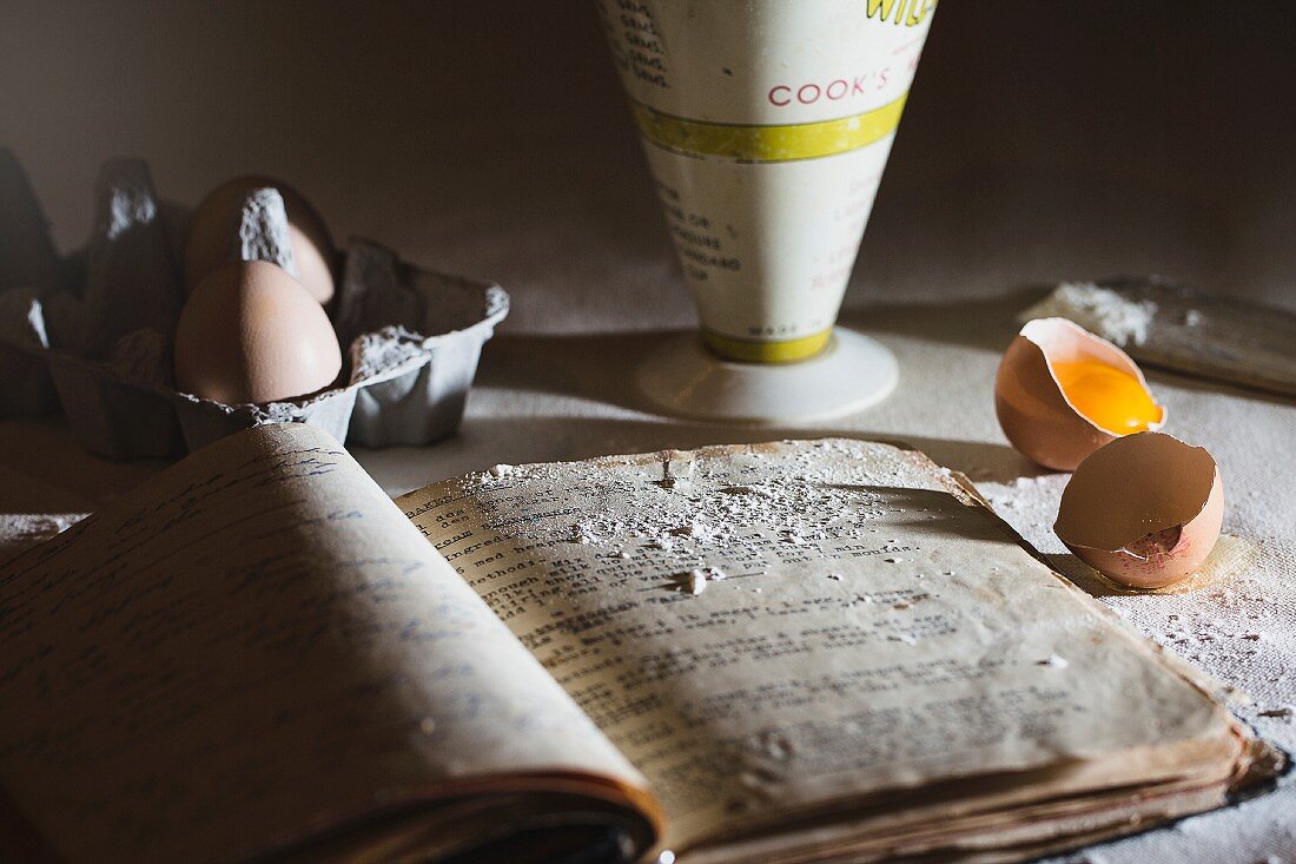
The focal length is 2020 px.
### Can you tell how far the yellow egg yolk is from the camera? (Unit: m) Number only.
0.544

### Figure out the length of the canister base. (Unit: m) Number only.
0.077

### How long is the yellowed book page at [805, 628] from one end to the other? (Unit: m) Number only.
0.181

### how far is the yellow egg yolk at [1106, 396] from the yellowed book page at [805, 628] in real life
(Unit: m) Number only.
0.157

